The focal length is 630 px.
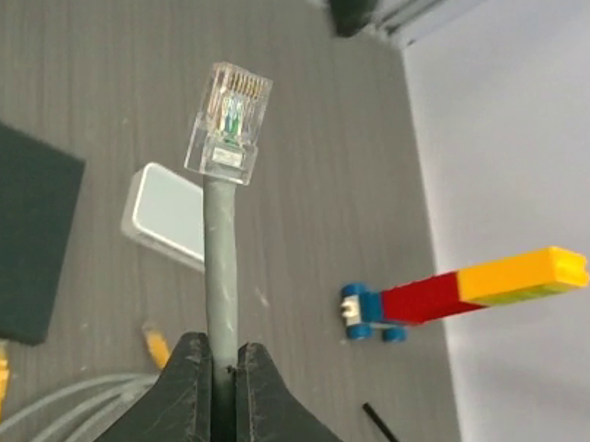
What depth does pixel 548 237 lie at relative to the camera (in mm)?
825

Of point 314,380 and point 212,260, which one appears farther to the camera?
point 314,380

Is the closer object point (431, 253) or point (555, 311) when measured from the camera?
point (555, 311)

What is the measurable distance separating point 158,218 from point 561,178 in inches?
20.88

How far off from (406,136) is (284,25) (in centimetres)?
25.5

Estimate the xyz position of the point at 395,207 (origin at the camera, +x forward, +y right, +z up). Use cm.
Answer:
(87.3, 13.2, 1.6)

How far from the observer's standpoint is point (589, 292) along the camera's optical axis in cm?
77.9

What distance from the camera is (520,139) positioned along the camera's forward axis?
87.5 cm

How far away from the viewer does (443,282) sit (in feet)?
2.13

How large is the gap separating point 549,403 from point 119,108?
1.997 feet

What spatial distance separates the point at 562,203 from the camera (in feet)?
2.69

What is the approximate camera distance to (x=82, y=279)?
0.51 meters

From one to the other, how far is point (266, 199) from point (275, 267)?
3.10 inches

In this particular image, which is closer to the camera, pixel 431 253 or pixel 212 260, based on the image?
pixel 212 260

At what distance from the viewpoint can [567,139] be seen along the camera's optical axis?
0.83 metres

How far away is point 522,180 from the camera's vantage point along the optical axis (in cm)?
86.4

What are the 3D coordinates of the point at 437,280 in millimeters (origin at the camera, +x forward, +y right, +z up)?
(655, 143, -62)

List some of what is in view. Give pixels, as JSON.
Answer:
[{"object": "grey cable", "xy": [219, 270]}, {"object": "clear plug", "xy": [227, 123]}]
